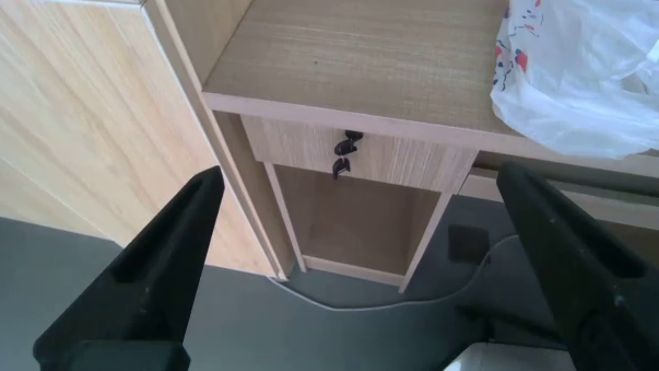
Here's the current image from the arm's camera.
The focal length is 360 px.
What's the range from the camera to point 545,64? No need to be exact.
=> 0.31 m
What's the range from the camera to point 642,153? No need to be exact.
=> 0.34 m
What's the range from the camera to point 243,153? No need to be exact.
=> 0.54 m
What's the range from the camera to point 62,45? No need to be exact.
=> 0.37 m
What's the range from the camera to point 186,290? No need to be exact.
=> 0.10 m
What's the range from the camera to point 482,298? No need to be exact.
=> 0.98 m
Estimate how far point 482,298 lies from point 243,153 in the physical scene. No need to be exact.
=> 0.79 m
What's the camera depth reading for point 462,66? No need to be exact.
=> 0.42 m
